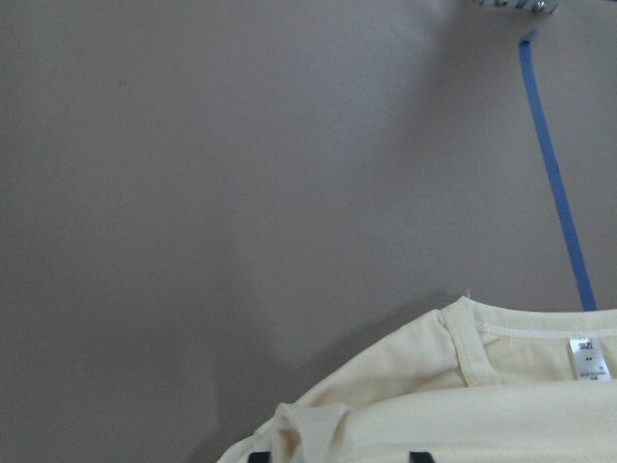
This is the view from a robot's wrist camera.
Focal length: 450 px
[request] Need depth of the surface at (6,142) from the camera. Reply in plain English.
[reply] That's 238mm.
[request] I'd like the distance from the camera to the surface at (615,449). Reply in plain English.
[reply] Its depth is about 239mm.
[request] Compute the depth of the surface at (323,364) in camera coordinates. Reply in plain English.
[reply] Roughly 230mm.
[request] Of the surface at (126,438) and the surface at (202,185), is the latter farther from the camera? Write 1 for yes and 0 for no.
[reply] 1
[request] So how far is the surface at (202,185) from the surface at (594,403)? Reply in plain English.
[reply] It's about 249mm.
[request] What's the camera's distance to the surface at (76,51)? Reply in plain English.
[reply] 264mm, roughly.
